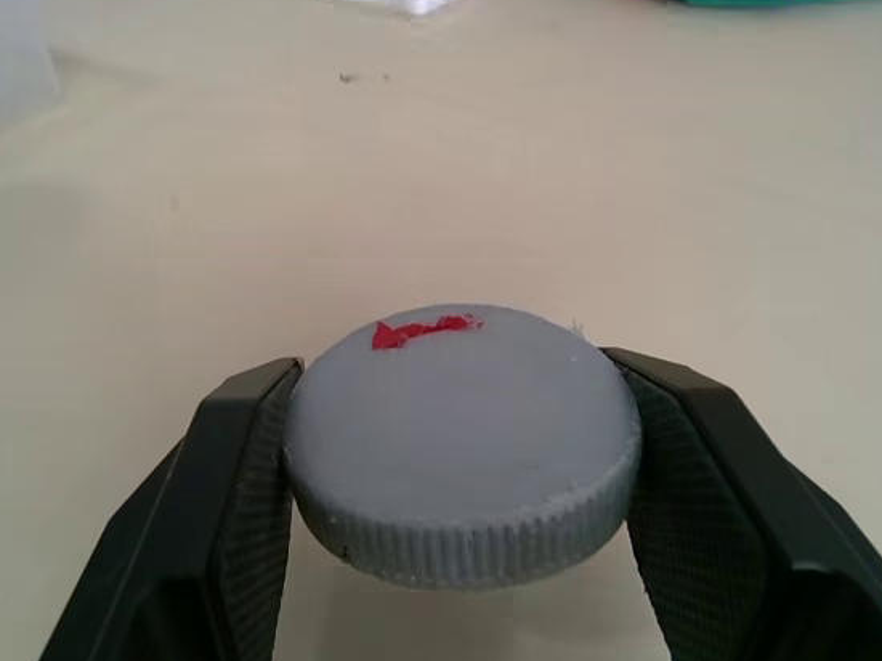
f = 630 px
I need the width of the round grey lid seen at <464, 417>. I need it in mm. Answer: 44 mm
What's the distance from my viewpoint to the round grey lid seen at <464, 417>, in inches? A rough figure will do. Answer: 3 in
